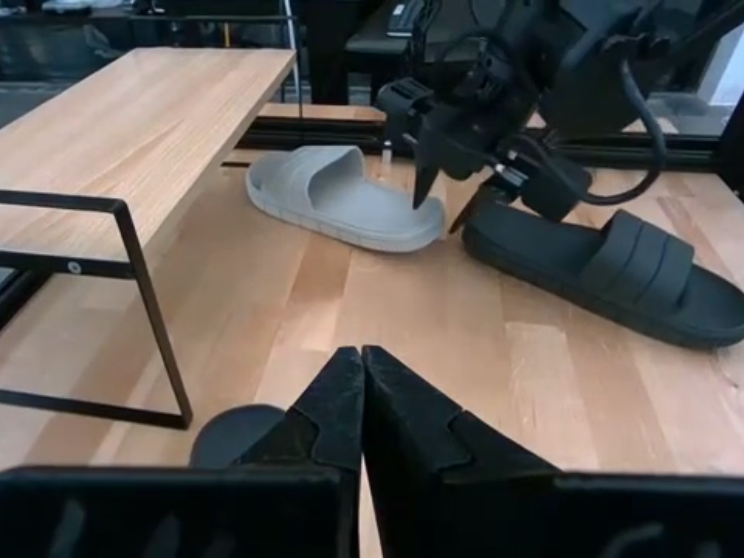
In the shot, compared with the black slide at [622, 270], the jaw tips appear lower.
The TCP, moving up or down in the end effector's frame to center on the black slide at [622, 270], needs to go 0.07 meters down.
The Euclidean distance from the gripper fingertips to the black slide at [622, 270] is 0.37 meters.
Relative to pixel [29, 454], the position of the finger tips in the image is higher.
